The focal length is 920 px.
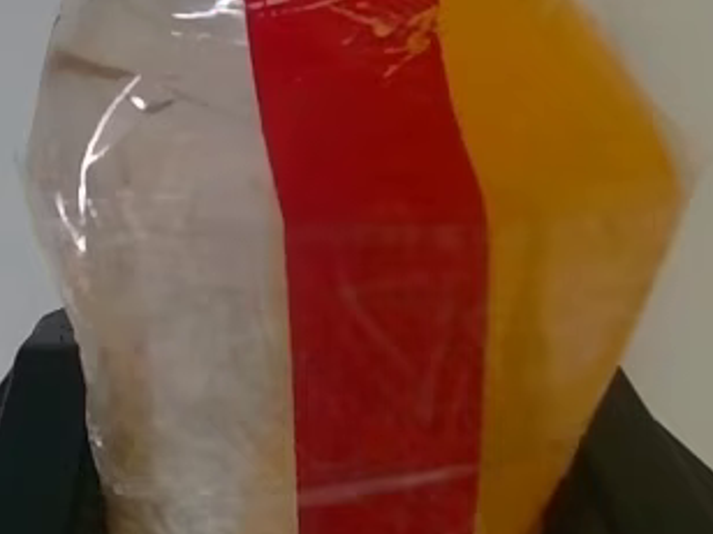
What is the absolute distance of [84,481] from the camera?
6.5cm

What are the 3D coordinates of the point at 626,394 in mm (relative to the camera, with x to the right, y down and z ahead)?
(20, 10, 74)

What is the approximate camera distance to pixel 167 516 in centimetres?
6.7

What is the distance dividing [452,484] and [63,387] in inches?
1.19

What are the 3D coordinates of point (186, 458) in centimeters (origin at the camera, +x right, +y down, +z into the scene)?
(-1.2, 1.4, 6.4)

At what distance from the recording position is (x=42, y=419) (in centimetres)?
6.7

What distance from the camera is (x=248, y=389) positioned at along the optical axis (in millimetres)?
62

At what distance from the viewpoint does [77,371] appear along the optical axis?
0.07 metres

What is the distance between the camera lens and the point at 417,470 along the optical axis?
66 mm

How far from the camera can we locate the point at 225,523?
0.07 m

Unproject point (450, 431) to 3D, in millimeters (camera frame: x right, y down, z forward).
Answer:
(6, 11, 65)

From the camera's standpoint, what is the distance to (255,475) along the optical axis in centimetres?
6.5

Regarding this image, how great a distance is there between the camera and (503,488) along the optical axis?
0.07 m
